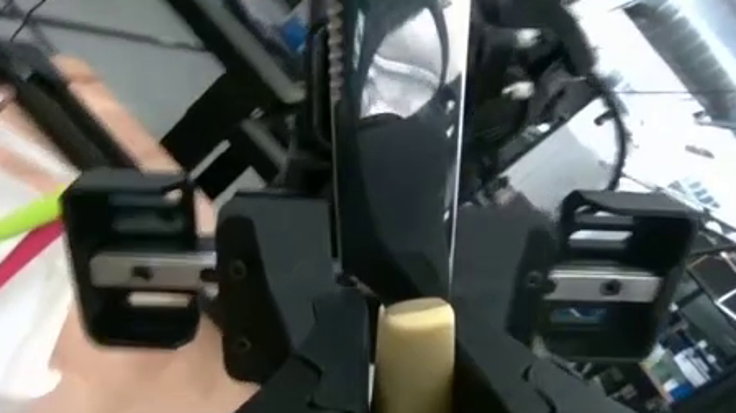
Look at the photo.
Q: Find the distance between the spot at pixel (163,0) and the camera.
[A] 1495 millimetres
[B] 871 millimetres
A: [B]
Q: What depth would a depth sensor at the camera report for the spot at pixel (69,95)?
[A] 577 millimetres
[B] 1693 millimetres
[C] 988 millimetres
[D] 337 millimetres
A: [A]
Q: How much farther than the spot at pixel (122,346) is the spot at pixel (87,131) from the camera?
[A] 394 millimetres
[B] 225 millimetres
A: [A]
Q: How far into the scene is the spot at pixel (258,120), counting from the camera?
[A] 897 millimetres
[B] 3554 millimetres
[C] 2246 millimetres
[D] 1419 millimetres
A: [A]
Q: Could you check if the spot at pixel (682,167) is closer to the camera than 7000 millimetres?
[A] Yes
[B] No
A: [A]
